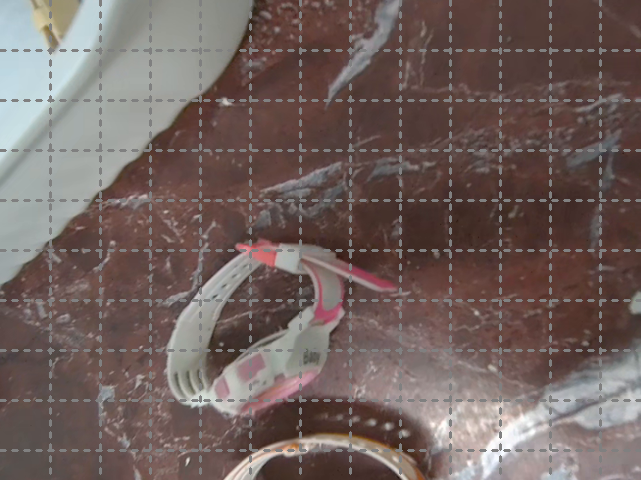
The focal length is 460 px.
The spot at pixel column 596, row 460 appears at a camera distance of 4.9 inches.
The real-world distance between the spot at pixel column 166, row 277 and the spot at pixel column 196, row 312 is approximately 1.0 inches.
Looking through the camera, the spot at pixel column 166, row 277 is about 6.7 inches away.
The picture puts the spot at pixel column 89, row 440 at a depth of 7.8 inches.
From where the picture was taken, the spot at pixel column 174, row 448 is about 7.1 inches away.
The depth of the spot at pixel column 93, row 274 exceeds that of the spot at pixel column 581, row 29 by 2.7 inches.
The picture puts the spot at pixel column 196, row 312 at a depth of 6.1 inches.
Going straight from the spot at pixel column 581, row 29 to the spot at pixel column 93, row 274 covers 7.0 inches.
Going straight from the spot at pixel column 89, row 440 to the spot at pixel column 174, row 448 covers 1.7 inches.
